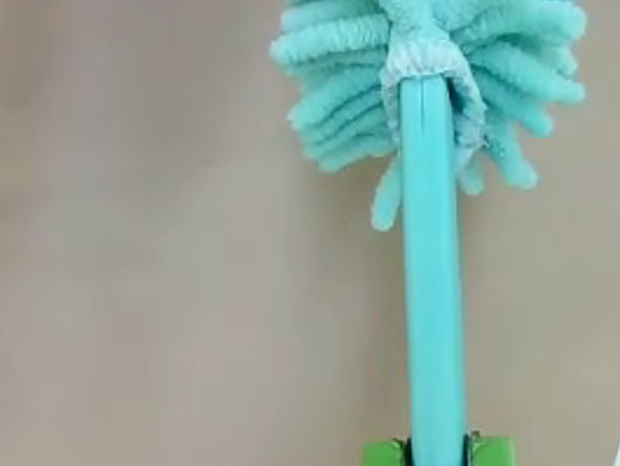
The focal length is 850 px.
(1) I'm trying to figure out if pixel [78, 134] or pixel [431, 64] is closer to the camera. Which?
Solution: Pixel [431, 64]
(2) Taking 80 centimeters as the threshold, is pixel [469, 350] beyond it from the camera?
Solution: No
(3) What's the camera depth reading for pixel [225, 167]? No need to be exact.
Solution: Approximately 40 centimeters
(4) What's the spatial distance between pixel [78, 134] and pixel [225, 167]? No need to be exact.
Solution: Approximately 8 centimeters
